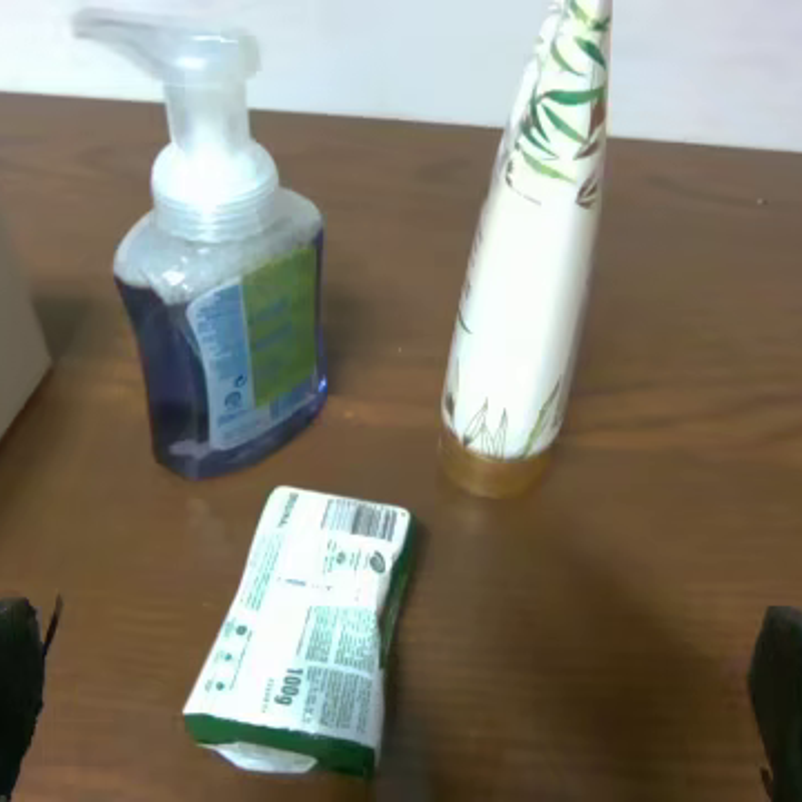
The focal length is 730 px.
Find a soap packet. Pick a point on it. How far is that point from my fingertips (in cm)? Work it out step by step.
Where the fingertips would meet: at (390, 663), depth ≈ 9.5 cm
Soap packet: at (281, 711), depth ≈ 19.9 cm
Ahead = object depth - fingertip depth = 19.9 - 9.5 = 10.4 cm
Right of the fingertips ≈ -3.0 cm
Down from the fingertips ≈ 5.2 cm
Total distance = sqrt(ahead^2 + right^2 + down^2) = sqrt(10.4^2 + (-3.0)^2 + 5.2^2) = 12.0 cm
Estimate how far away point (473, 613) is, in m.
0.26
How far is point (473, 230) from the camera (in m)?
0.46
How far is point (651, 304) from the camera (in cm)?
40.5
